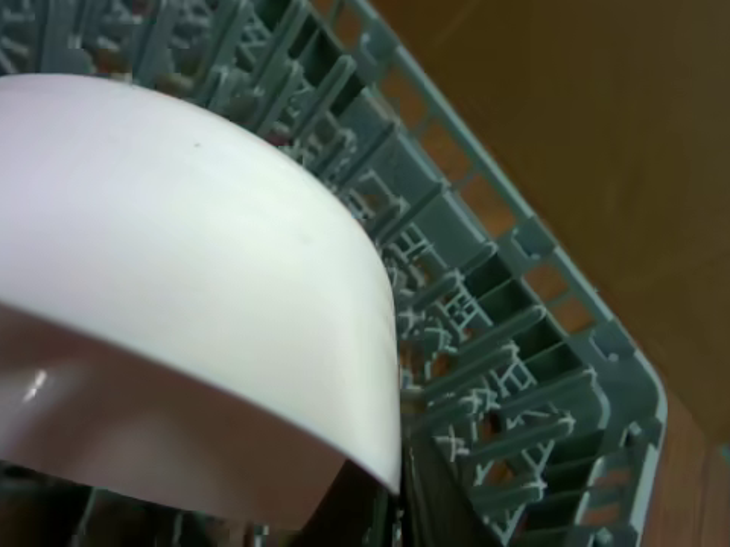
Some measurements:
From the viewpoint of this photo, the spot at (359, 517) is 6 centimeters away.
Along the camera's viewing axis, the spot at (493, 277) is 37 centimeters out.
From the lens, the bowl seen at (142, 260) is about 6 centimeters away.
